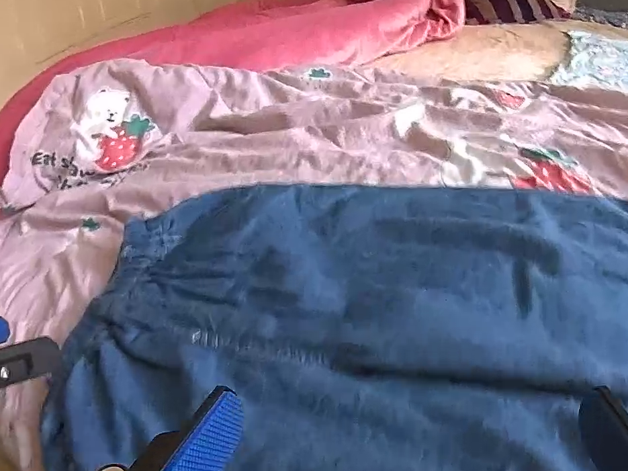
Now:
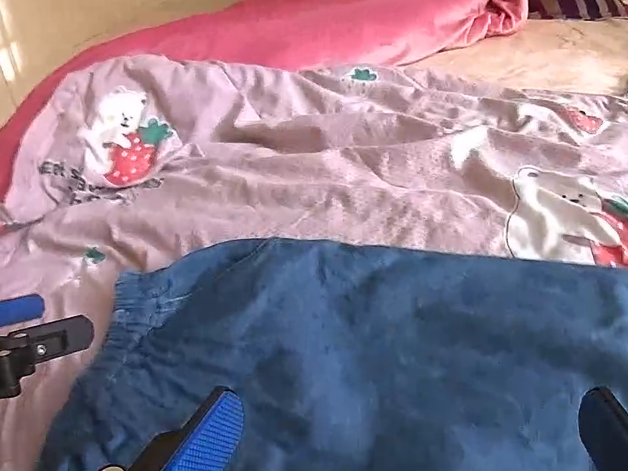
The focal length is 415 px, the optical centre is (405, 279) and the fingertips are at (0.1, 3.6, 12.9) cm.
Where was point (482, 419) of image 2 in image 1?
[431, 284]
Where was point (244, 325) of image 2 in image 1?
[239, 239]
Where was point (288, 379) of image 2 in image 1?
[277, 270]
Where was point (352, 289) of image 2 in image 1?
[322, 213]
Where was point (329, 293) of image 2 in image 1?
[305, 217]
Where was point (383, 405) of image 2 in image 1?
[352, 282]
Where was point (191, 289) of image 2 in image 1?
[188, 230]
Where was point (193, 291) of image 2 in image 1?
[191, 228]
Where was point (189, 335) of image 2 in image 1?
[191, 253]
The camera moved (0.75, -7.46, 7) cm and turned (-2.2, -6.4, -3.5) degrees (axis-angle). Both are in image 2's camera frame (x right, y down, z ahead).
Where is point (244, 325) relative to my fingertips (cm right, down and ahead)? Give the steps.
Same point in image 1: (239, 239)
Lens distortion: small
Without the rotation = (239, 239) rotated by (2.2, 6.4, 3.5) degrees = (293, 216)
Shift in y = 216 - 325 = -109 px
Pixels from centre = 216 - 279 = -63 px
Depth = (focal length * move down - pixels from centre * move ahead) / shift = (415 * (-7.46) - (-63) * 7) / (-109) = (-3095.9 - (-441)) / (-109) = -2654.9 / (-109) = 24.4 cm
Right of the camera: about -10.1 cm
Down from the camera: about 2.9 cm
Offset = (right, down, depth) - fingertips = (-10.1, 2.9, 24.4) - (0.1, 3.6, 12.9) = (-10.2, -0.7, 11.5) cm
Between the fingers? no
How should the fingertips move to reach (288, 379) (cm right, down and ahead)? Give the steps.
Same point in image 1: (277, 270)
Lens distortion: small
Without the rotation = (277, 270) rotated by (2.2, 6.4, 3.5) degrees = (327, 248)
Shift in y = 248 - 379 = -131 px
Pixels from centre = 248 - 279 = -31 px
Depth = (focal length * move down - pixels from centre * move ahead) / shift = (415 * (-7.46) - (-31) * 7) / (-131) = (-3095.9 - (-217)) / (-131) = -2878.9 / (-131) = 22.0 cm
Right of the camera: about -6.5 cm
Down from the camera: about 5.6 cm
Offset = (right, down, depth) - fingertips = (-6.5, 5.6, 22.0) - (0.1, 3.6, 12.9) = (-6.6, 2.0, 9.1) cm
Between the fingers? no
